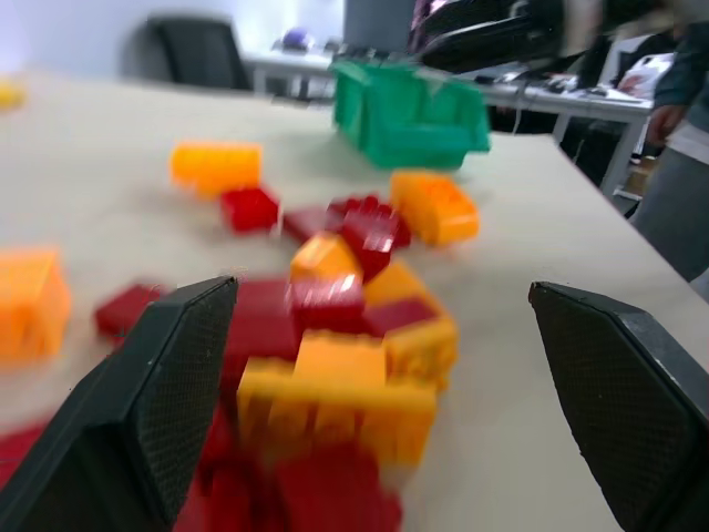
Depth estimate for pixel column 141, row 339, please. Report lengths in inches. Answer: Around 2.7 inches
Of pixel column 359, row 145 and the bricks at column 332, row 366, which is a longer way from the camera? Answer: Pixel column 359, row 145
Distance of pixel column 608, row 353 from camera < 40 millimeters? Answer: Nope
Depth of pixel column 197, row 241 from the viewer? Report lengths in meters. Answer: Around 0.297 meters
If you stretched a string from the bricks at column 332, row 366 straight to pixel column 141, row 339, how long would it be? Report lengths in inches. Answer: Around 3.6 inches
